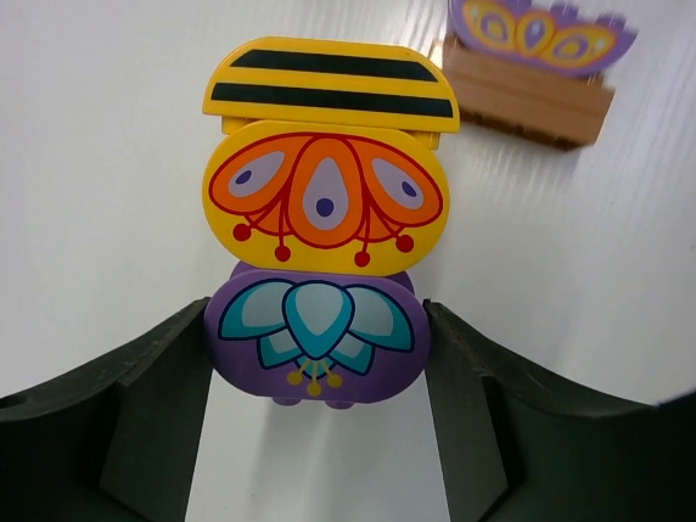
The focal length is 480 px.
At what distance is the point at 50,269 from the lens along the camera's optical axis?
240 millimetres

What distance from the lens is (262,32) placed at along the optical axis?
204 millimetres

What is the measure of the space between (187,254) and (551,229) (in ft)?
0.531

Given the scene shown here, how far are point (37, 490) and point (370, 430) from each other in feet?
0.567

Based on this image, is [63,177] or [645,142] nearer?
[645,142]

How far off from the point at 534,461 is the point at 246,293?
0.082 metres

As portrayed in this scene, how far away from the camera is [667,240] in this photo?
187 mm

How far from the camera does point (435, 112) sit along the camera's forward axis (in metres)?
0.113

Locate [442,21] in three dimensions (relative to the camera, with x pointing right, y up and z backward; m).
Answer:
(0.038, 0.097, -0.190)

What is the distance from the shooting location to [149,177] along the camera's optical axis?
0.731 ft

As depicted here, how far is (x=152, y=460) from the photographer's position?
97 mm

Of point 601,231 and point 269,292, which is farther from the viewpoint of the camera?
point 601,231

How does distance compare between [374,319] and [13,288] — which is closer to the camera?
[374,319]

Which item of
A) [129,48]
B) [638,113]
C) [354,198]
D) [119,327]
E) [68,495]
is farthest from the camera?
[119,327]

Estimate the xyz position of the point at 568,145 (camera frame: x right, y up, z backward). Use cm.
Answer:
(8.5, 4.5, -18.3)

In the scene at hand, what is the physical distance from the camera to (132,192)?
0.226 metres

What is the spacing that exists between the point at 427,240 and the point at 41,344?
22.6 centimetres

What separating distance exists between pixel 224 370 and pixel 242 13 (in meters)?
0.156

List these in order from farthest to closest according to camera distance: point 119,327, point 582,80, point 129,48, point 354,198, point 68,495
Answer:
point 119,327
point 129,48
point 582,80
point 354,198
point 68,495

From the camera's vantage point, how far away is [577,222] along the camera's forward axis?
192 mm

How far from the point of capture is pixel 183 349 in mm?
115

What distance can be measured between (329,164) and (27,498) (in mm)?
85

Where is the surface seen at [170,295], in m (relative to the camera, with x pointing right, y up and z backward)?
(-0.086, -0.016, -0.229)
